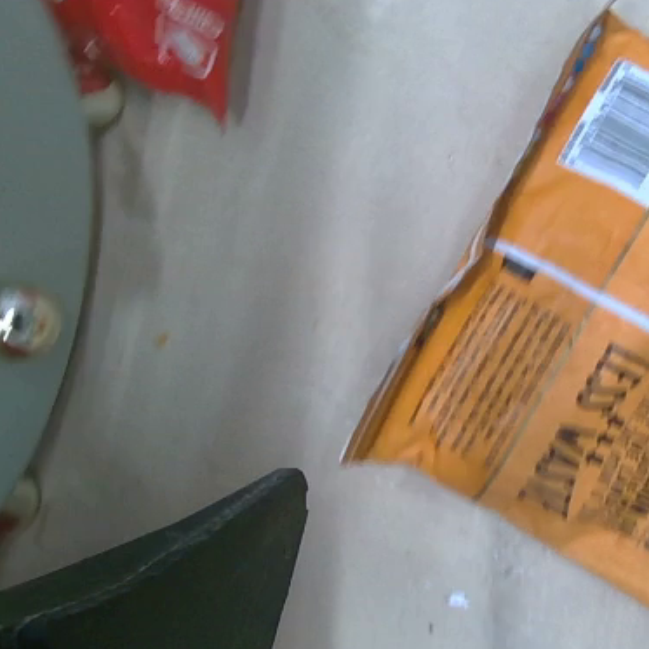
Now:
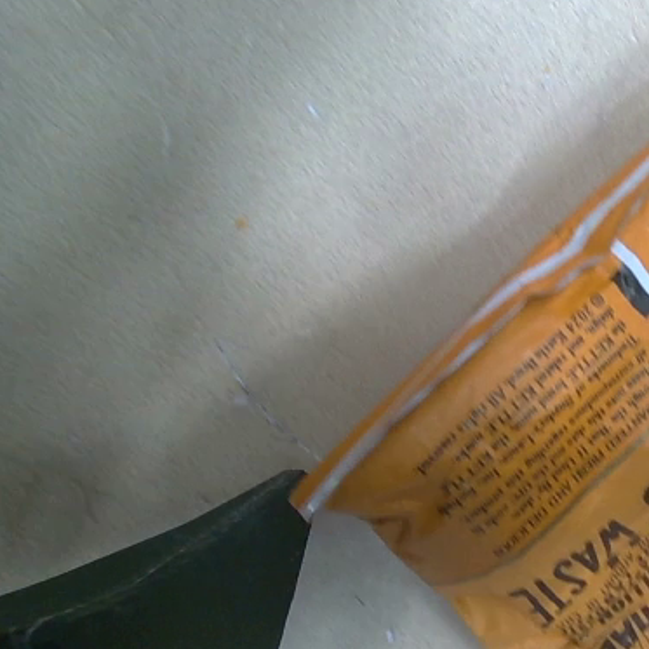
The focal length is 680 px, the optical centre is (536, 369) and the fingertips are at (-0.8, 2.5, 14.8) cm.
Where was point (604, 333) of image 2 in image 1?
[499, 305]
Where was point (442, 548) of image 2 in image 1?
[453, 472]
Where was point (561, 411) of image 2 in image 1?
[485, 364]
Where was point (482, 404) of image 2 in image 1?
[435, 374]
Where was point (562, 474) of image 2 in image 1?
[510, 402]
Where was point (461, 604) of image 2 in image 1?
[508, 513]
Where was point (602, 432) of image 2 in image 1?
[528, 367]
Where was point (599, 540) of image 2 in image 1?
[561, 441]
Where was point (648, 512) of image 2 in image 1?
[593, 414]
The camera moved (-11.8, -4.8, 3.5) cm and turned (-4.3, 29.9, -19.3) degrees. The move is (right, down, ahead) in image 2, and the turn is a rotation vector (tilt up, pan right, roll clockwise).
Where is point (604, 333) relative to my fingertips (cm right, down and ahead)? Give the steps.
Same point in image 1: (499, 305)
Lens distortion: small
Without the rotation = (499, 305) rotated by (4.3, -29.9, 19.3) degrees = (140, 158)
Disparity in x = 140 - 604 = -464 px
Pixels from centre = 140 - 536 = -396 px
Depth = (focal length · move right - pixels from centre · move ahead) / disparity = (680 · (-11.8) - (-396) · 3.5) / (-464) = (-8024 - (-1386)) / (-464) = -6638 / (-464) = 14.3 cm
Right of the camera = (x - centre x) · depth / focal length = (604 - 536) · 14.3 / 680 = 1.4 cm
Down from the camera = (y - centre y) · depth / focal length = (333 - 369) · 14.3 / 680 = -0.8 cm
From the fingertips = (right, down, depth) - fingertips = (1.4, -0.8, 14.3) - (-0.8, 2.5, 14.8) = (2.2, -3.3, -0.5) cm
Would the fingertips close on that exact spot? no
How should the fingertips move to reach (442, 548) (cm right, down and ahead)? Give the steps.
Same point in image 1: (453, 472)
Lens distortion: small
Without the rotation = (453, 472) rotated by (4.3, -29.9, 19.3) degrees = (5, 328)
Disparity in x = 5 - 442 = -437 px
Pixels from centre = 5 - 536 = -531 px
Depth = (focal length · move right - pixels from centre · move ahead) / disparity = (680 · (-11.8) - (-531) · 3.5) / (-437) = (-8024 - (-1858.5)) / (-437) = -6165.5 / (-437) = 14.1 cm
Right of the camera = (x - centre x) · depth / focal length = (442 - 536) · 14.1 / 680 = -1.9 cm
Down from the camera = (y - centre y) · depth / focal length = (548 - 369) · 14.1 / 680 = 3.7 cm
From the fingertips = (right, down, depth) - fingertips = (-1.9, 3.7, 14.1) - (-0.8, 2.5, 14.8) = (-1.1, 1.2, -0.7) cm
Would the fingertips close on that exact spot? yes
